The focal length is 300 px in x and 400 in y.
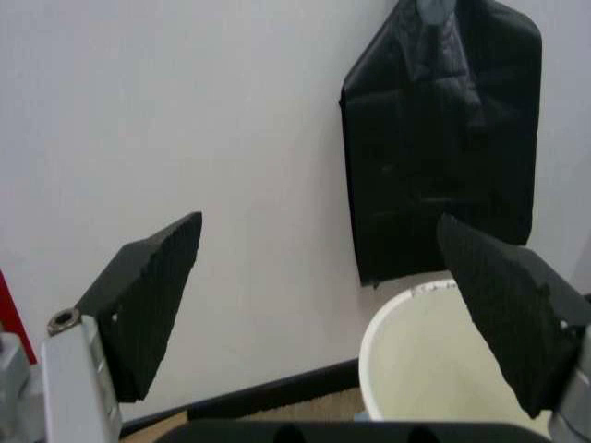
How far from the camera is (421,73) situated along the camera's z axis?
452mm

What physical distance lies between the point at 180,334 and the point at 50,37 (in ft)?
1.39

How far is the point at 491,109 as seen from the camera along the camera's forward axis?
0.47m

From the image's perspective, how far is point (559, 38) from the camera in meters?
0.53

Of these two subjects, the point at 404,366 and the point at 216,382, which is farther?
the point at 216,382

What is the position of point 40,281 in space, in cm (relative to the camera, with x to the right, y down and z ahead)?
(-45.7, 7.7, 52.6)

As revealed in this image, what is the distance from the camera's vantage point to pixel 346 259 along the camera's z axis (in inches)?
23.02

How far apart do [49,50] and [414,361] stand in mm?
636

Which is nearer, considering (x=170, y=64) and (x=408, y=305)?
(x=408, y=305)

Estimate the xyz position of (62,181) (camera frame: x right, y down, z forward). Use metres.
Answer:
(-0.390, -0.053, 0.493)

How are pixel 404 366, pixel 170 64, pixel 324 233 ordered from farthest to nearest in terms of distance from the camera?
pixel 324 233 > pixel 170 64 > pixel 404 366

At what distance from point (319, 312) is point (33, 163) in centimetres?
53.8

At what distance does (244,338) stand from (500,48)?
22.68 inches

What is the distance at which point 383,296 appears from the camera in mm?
612

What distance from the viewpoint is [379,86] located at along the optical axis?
0.45 meters

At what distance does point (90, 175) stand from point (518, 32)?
69.7 cm

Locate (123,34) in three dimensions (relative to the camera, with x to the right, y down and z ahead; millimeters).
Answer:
(-265, -220, 455)

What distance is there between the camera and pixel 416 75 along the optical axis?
45.2 cm

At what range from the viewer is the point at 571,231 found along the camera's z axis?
62.9 cm

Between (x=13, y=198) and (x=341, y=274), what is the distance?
581mm

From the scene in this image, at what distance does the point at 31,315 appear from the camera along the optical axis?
1.769 ft

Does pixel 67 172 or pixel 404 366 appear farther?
pixel 67 172

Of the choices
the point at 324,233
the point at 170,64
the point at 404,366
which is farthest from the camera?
the point at 324,233
